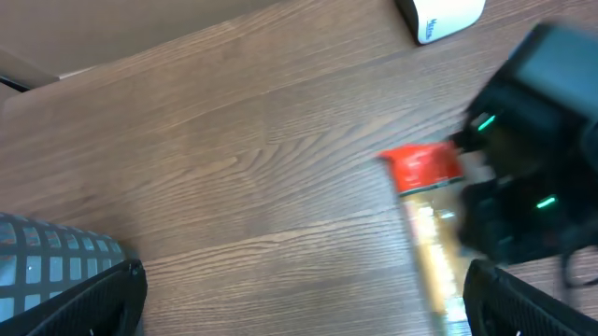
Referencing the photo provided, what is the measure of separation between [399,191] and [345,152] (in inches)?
3.48

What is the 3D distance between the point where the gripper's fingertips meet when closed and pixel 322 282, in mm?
302

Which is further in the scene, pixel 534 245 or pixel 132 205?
pixel 132 205

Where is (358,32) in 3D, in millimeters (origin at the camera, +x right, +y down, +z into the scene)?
(88, -210, 464)

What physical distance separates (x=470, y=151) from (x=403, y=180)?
10.6 centimetres

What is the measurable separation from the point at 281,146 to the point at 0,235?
0.308 meters

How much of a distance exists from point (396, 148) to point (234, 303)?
29.3 cm

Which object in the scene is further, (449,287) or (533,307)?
(449,287)

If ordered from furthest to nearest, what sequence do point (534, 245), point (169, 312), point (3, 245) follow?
point (169, 312) > point (3, 245) > point (534, 245)

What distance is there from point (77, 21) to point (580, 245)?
73.3cm

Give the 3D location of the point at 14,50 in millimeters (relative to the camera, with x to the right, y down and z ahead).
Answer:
(-545, -225, 573)

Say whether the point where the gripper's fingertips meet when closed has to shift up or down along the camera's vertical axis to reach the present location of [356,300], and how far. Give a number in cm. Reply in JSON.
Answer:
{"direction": "down", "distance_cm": 12.3}

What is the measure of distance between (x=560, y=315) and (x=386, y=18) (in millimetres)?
482

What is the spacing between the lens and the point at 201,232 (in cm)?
43.1

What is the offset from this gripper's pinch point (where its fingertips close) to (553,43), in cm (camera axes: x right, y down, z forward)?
(13.0, -9.8, 5.8)

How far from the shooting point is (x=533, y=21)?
40.8 cm

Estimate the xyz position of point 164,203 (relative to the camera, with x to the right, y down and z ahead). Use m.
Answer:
(-0.206, 0.053, 0.457)

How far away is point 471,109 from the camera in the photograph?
191mm

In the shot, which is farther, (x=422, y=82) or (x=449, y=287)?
(x=422, y=82)

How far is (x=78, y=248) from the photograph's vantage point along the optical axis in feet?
1.096

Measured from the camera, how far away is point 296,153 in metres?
0.431

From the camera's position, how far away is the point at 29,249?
0.918ft

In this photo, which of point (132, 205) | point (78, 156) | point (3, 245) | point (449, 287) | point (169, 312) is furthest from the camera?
point (78, 156)

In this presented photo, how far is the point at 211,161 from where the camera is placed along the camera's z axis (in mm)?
459

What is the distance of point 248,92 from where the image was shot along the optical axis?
478 mm

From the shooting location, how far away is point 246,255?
408 mm

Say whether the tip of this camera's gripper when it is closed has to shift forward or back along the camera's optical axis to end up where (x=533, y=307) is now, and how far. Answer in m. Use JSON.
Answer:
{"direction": "back", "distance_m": 0.030}
